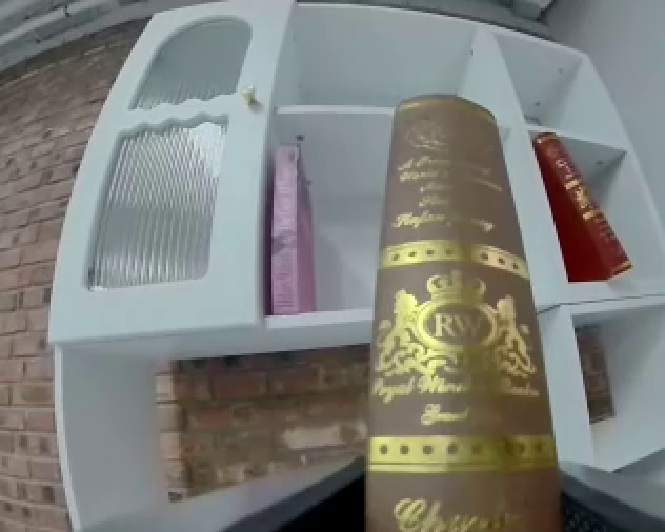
> Between the spot at pixel (449,148) and the spot at pixel (447,434), how far is it, in inches? Reply in plain English.
Roughly 4.1 inches in a straight line.
> Could you tell me how far apart the spot at pixel (455,280) and the spot at pixel (436,408) really are, in inches? Reply in plain English.
It's about 1.5 inches.
> I'd like the distance from the camera to the spot at pixel (455,280). (in inches) Reply in plain English.
It's 3.5 inches away.
> the depth at the spot at pixel (657,192), in inches? Reply in plain English.
It's about 24.2 inches away.
> Please tell me the depth of the spot at pixel (373,139) as seen from the camera. (in inches) Reply in plain English.
Its depth is about 21.1 inches.
> Need to know the nearer one: the spot at pixel (449,148) or the spot at pixel (447,434). Reply in plain English.
That's the spot at pixel (447,434).
> Give the depth of the spot at pixel (436,408) relative to the camera. (in inches) Reply in plain English.
I'd say 2.8 inches.
